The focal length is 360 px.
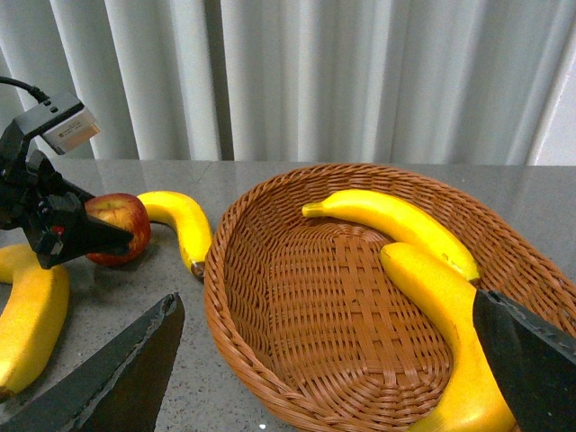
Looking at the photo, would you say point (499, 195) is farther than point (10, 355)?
Yes

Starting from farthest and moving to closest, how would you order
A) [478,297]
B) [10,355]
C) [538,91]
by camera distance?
[538,91] → [10,355] → [478,297]

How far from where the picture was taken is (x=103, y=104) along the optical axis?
2.014 feet

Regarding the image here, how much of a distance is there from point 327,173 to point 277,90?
10.24 inches

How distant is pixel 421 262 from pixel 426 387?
99 mm

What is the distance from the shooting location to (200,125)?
2.029 feet

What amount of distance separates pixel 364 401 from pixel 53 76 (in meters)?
0.681

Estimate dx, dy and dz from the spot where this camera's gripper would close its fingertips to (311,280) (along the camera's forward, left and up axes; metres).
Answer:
(0.230, -0.013, -0.033)

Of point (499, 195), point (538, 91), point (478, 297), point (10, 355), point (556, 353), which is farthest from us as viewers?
point (538, 91)

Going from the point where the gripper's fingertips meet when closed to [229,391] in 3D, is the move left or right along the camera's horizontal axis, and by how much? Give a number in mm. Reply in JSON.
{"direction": "left", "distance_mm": 49}

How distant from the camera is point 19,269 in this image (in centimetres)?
30.4

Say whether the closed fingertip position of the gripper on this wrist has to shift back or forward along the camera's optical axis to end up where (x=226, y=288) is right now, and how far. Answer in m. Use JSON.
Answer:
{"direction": "forward", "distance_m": 0.149}

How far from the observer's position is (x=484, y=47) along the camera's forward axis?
543mm

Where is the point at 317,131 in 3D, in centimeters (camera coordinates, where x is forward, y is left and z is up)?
(61.9, -4.9, 15.3)

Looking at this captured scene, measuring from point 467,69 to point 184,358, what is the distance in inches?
22.45

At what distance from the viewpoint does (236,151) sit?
0.639 meters

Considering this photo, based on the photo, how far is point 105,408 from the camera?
0.214 ft

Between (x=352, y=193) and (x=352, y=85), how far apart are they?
0.276 metres

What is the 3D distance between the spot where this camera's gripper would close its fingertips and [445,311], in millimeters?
189

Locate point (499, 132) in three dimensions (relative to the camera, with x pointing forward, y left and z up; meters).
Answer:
(0.612, -0.362, 0.151)

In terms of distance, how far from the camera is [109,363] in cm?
7.0

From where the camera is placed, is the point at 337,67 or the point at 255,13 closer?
the point at 255,13

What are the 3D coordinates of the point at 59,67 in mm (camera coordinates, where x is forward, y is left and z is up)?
(594, 384, 257)

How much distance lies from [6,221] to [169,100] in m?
0.420

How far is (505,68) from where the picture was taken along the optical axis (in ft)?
1.836

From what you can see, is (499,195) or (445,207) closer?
(445,207)

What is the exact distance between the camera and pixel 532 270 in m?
0.269
